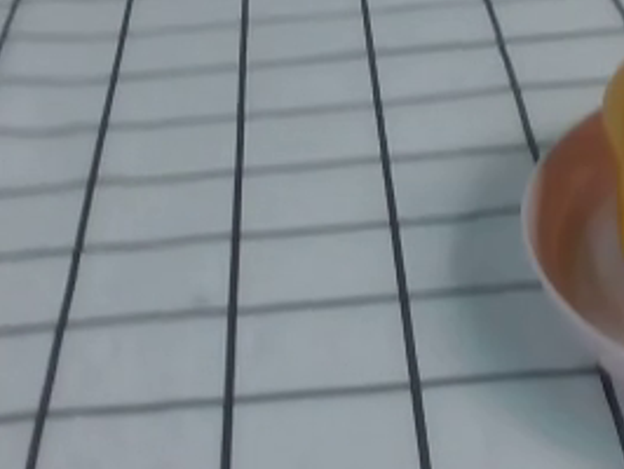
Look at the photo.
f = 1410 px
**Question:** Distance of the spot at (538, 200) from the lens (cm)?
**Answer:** 39.1

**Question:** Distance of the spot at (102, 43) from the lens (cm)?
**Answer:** 56.5

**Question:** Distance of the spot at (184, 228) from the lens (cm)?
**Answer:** 44.2

